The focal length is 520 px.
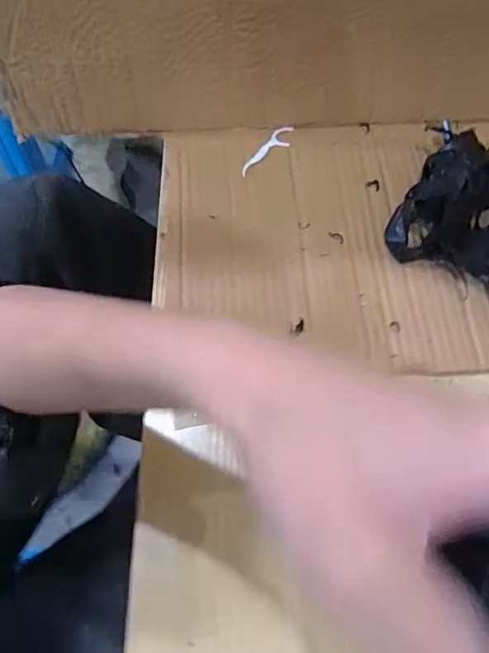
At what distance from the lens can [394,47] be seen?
0.401 m

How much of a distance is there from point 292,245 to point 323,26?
6.41 inches

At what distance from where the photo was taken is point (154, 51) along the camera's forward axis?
397mm

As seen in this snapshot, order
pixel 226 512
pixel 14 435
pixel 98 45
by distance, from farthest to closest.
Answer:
pixel 14 435
pixel 98 45
pixel 226 512

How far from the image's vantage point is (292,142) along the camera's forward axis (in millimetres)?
437

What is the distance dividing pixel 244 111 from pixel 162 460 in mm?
304

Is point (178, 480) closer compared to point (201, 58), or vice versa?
point (178, 480)

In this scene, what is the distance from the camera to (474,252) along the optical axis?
0.362 metres

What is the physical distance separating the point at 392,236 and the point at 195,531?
0.237 metres

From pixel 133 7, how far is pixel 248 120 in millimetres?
132

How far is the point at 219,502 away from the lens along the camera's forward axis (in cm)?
30.5

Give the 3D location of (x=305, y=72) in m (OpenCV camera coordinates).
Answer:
(0.049, -0.204, 0.418)

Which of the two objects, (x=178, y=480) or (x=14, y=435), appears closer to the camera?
(x=178, y=480)

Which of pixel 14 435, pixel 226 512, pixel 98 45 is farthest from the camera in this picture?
pixel 14 435

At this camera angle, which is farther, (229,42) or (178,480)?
(229,42)

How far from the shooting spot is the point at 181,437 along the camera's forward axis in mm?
322

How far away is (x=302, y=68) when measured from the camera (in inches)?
16.33

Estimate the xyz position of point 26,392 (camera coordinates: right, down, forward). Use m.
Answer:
(-0.091, 0.027, 0.216)

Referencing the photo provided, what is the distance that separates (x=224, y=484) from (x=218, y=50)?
32.0 cm

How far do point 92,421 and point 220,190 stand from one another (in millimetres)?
226

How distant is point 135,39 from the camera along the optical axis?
385 millimetres

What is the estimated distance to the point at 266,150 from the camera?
42.3 cm

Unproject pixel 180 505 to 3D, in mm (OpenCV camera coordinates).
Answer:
(-38, 105, 305)
